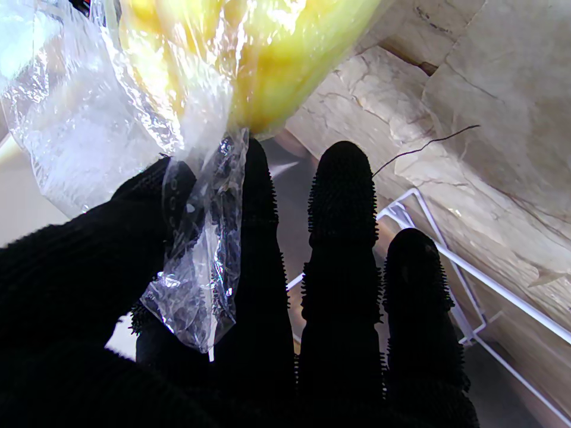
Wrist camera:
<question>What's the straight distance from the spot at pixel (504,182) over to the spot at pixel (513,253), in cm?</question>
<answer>Looks like 6.9 cm.</answer>
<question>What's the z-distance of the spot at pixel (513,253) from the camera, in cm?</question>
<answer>Approximately 21.2 cm.</answer>
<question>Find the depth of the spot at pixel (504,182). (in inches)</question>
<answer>Somewhere near 6.6 in.</answer>
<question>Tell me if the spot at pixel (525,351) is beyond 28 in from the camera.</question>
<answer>no</answer>
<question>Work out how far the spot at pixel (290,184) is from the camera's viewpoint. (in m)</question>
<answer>I'd say 0.597 m.</answer>
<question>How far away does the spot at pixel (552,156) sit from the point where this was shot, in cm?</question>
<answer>It's roughly 13.2 cm from the lens.</answer>
